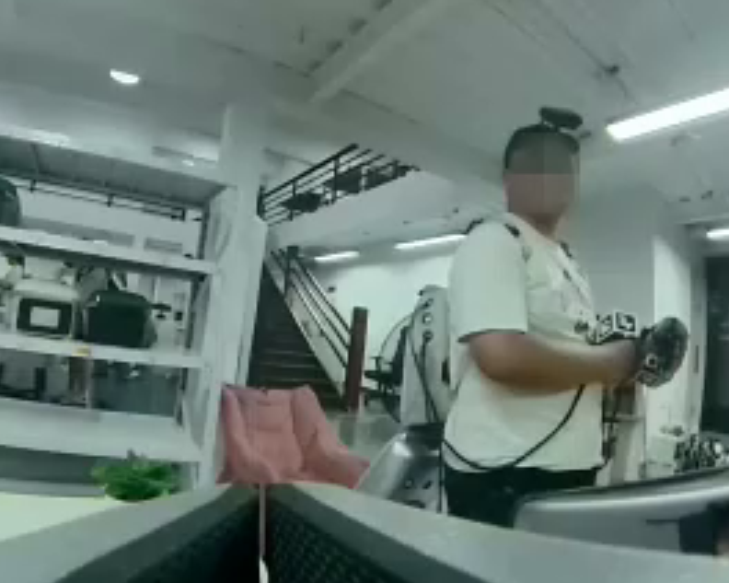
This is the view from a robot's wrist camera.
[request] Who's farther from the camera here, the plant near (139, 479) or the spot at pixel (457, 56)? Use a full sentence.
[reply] Of the plant near (139, 479) and the spot at pixel (457, 56), the more remote from the camera is the spot at pixel (457, 56).
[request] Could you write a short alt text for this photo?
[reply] A person in a white T-shirt stands in a bright indoor workspace with shelves, a pink chair and a staircase behind.
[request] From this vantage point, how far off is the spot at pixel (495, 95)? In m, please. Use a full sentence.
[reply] The distance from the camera to the spot at pixel (495, 95) comes out to 2.82m.
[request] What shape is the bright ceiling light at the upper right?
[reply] It is a long, narrow rectangular strip.
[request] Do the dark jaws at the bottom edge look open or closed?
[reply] They look closed
